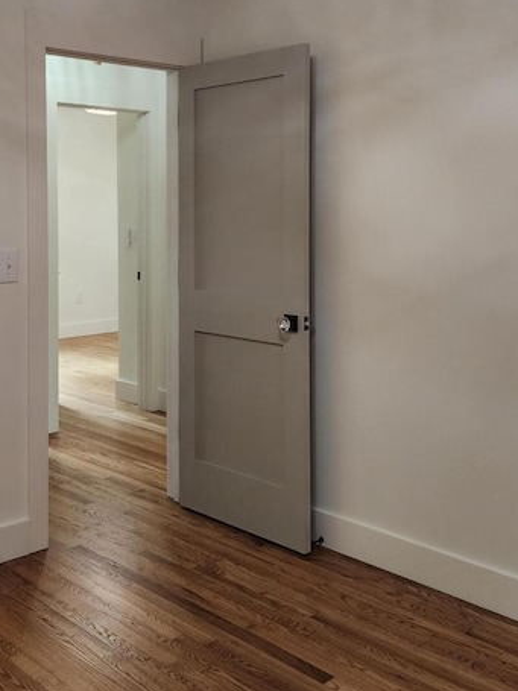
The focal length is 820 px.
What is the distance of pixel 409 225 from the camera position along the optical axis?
10.3 feet

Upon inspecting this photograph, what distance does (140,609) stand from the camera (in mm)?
2982

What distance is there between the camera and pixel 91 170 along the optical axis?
347 inches

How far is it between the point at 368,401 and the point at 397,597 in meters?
0.71

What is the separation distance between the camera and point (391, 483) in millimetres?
3342

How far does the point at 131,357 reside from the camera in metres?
5.95

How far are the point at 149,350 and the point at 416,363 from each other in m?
2.90

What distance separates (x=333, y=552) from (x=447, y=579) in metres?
0.50

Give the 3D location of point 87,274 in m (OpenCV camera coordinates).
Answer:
(-1.88, -0.78, 8.82)

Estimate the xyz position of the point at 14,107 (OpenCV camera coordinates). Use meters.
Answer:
(-0.96, -0.93, 3.05)

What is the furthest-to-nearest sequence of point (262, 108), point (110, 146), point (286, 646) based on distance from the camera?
point (110, 146) > point (262, 108) > point (286, 646)

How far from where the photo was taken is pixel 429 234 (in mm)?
3085

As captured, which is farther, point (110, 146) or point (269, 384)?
point (110, 146)

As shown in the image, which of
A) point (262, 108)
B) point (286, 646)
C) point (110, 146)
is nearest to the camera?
point (286, 646)

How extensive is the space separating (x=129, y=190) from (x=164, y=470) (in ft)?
7.43

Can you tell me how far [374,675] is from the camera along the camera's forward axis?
2.67 m

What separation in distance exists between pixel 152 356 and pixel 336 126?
2.85m

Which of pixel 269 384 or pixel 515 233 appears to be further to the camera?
pixel 269 384

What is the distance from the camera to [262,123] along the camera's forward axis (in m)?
3.38

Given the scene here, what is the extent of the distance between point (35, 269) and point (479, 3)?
6.38 feet

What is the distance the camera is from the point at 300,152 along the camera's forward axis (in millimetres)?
3256

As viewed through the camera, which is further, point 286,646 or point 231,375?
point 231,375

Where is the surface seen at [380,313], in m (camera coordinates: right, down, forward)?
(0.47, -0.13, 3.27)
